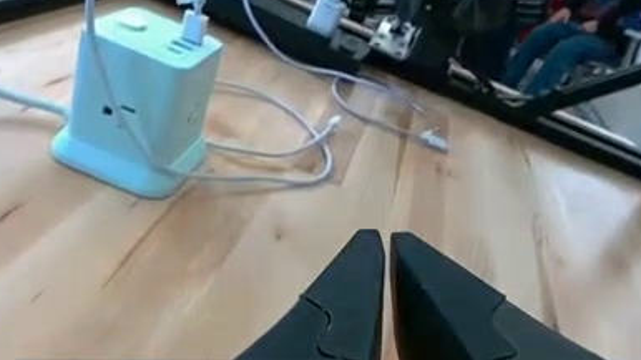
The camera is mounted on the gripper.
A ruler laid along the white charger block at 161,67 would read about 11.0 centimetres.
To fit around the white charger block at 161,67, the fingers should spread 7.8 centimetres.
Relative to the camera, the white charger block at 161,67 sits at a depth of 29.7 centimetres.
